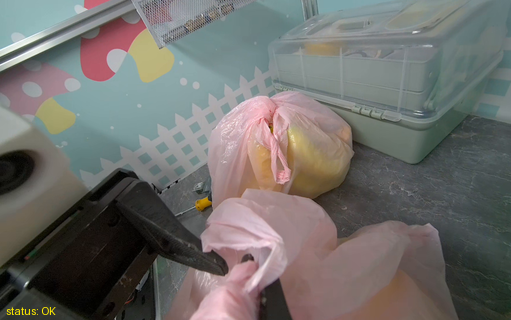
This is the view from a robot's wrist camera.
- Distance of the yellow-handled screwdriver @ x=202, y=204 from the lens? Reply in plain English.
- Estimated at 48.5cm.
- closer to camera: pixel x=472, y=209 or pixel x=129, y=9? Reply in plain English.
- Pixel x=472, y=209 is closer.
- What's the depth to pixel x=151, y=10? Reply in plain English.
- About 36.3cm.
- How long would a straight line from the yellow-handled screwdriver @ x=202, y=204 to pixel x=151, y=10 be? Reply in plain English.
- Roughly 38.8cm.
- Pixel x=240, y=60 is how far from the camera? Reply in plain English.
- Roughly 62.7cm.
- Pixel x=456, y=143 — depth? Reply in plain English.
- Depth: 37.9cm.
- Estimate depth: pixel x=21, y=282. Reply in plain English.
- The camera is 8.8cm from pixel x=21, y=282.
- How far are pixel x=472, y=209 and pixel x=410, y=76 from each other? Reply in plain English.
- 20.8cm or so.
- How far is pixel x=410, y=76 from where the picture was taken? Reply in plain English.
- Roughly 29.0cm.
